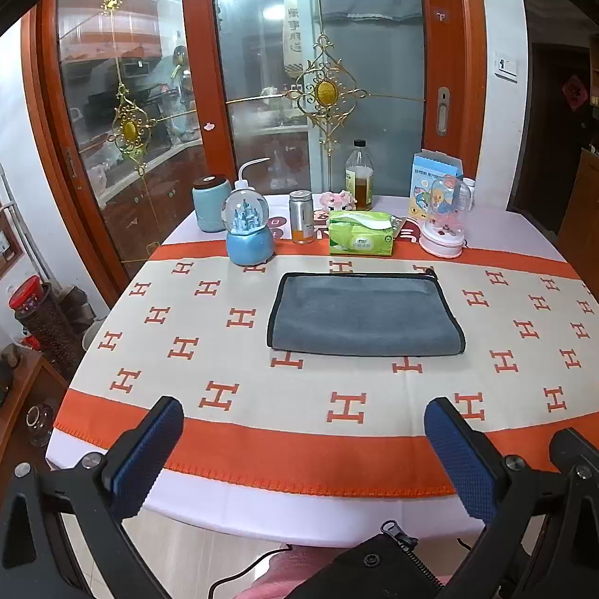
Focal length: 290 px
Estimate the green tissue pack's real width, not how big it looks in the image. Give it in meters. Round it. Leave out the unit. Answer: 0.13
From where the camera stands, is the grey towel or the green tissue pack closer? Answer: grey towel
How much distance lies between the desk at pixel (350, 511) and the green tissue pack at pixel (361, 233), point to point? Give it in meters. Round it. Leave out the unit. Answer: 0.49
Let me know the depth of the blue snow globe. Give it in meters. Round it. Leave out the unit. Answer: 0.55
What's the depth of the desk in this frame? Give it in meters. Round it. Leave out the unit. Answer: 0.26
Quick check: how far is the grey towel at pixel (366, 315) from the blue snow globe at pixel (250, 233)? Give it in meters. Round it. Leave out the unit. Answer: 0.28
